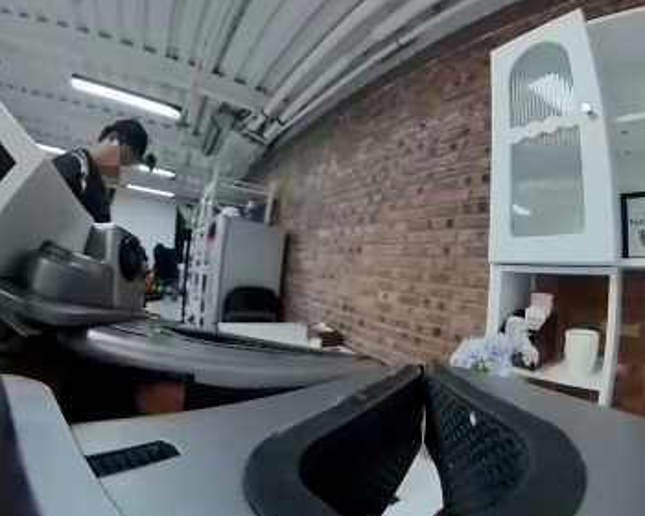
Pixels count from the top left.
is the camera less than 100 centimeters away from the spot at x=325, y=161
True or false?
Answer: false
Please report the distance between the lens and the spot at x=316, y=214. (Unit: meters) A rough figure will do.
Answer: Its depth is about 2.16 meters.
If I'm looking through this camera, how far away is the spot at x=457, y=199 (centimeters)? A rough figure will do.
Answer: Roughly 104 centimeters from the viewpoint.
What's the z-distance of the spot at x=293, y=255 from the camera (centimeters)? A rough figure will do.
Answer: Approximately 243 centimeters.
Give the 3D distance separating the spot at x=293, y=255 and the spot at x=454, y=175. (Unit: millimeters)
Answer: Around 1619 millimeters.
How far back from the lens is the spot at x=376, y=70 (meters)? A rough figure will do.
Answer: Somewhere near 1.65 meters.
